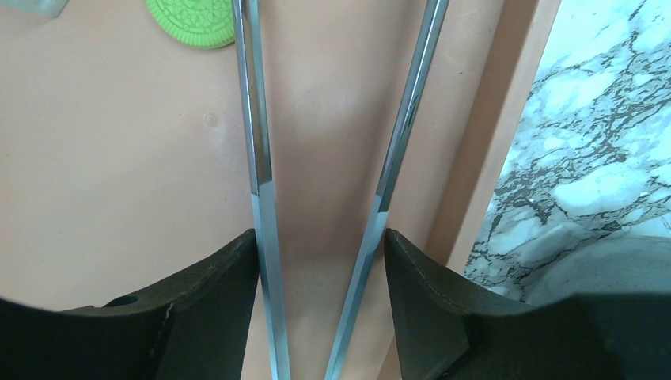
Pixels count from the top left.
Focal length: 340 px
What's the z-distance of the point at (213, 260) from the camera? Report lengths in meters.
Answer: The point at (213, 260) sits about 0.107 m away.
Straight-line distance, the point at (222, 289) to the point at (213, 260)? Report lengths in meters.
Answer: I get 0.013 m.
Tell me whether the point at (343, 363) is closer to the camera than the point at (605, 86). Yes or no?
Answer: No.
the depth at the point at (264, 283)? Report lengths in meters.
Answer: It's 0.156 m away.
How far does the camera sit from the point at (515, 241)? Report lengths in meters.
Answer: I'd estimate 0.167 m.
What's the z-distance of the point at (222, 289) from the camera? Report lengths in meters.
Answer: About 0.097 m.
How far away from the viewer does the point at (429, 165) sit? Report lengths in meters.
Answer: 0.145 m.
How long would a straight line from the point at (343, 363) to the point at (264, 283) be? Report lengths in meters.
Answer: That's roughly 0.064 m.
